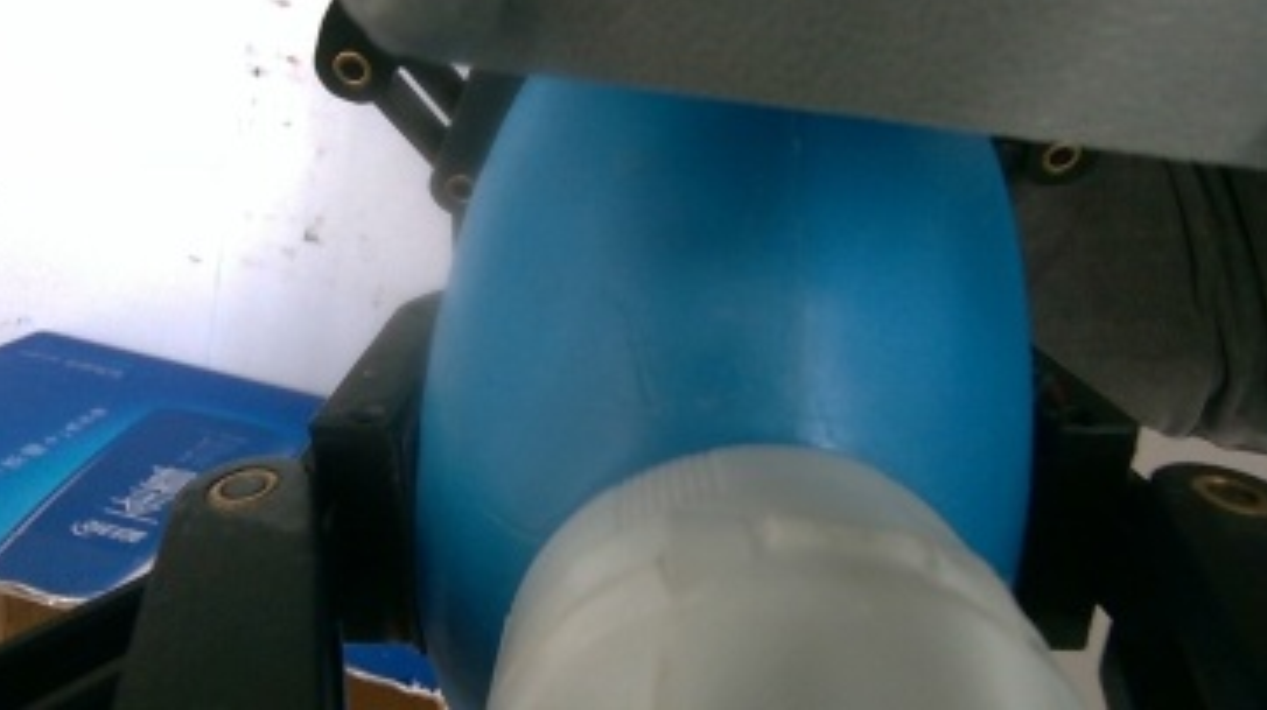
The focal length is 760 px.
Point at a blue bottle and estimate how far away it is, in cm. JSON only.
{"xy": [736, 281], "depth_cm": 6.7}
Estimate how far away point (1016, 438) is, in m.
0.075
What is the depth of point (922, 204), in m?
0.072
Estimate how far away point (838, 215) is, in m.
0.069
